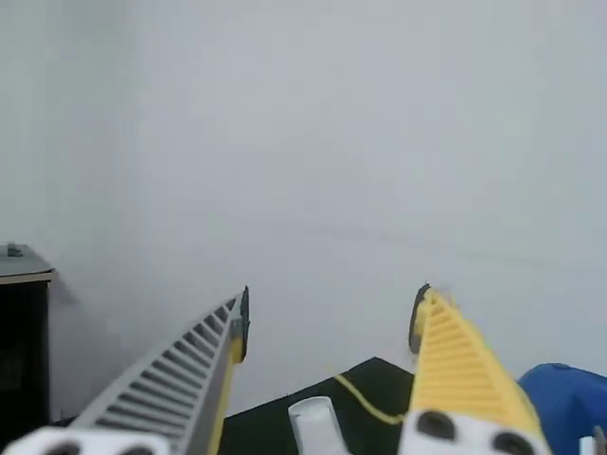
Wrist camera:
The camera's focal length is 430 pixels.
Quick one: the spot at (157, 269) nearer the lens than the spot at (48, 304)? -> Yes.
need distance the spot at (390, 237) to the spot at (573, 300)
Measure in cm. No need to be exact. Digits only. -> 31
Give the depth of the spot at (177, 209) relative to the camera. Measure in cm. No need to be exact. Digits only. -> 119
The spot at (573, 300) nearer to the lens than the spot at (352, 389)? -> Yes.
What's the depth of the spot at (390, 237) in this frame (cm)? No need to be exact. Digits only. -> 84
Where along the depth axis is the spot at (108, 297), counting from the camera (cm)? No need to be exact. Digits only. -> 141
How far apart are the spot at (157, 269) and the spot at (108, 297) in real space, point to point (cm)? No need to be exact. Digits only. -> 27
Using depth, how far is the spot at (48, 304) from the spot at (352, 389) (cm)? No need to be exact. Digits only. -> 130
